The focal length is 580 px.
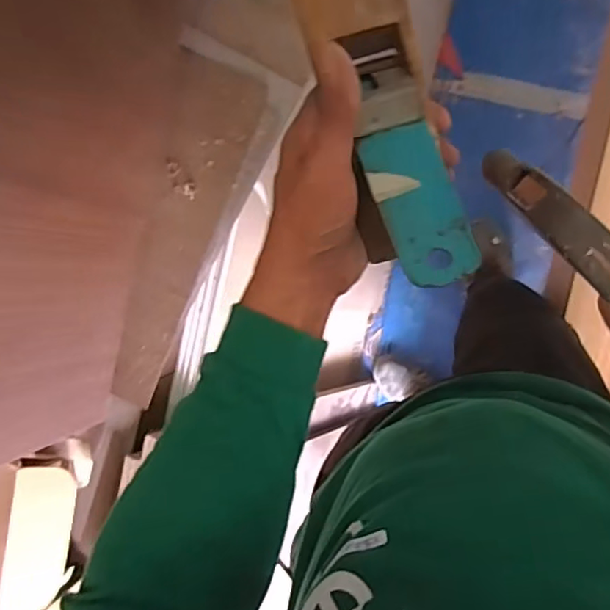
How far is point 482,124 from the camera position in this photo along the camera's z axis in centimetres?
134.1

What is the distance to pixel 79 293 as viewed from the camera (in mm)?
659

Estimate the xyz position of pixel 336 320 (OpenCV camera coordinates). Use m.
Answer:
(0.089, 0.041, 1.401)

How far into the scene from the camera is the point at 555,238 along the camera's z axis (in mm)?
276

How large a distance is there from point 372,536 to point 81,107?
18.67 inches

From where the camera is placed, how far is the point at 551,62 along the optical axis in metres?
1.322

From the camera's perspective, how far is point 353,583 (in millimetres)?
297

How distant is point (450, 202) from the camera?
0.331 m

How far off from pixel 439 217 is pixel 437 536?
7.01 inches

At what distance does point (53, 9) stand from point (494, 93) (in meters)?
1.092

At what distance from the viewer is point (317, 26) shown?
1.123 feet

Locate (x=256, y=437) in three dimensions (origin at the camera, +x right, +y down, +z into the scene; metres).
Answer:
(-0.026, 0.081, 0.353)

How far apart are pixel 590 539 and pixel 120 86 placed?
0.583 metres

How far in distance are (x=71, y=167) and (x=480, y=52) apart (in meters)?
1.108

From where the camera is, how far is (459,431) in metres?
0.386

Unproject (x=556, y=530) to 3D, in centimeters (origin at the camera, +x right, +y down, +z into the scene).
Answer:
(13.3, 11.8, 28.2)

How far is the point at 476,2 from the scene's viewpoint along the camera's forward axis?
136.2 cm

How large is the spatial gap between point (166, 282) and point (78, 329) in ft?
0.569
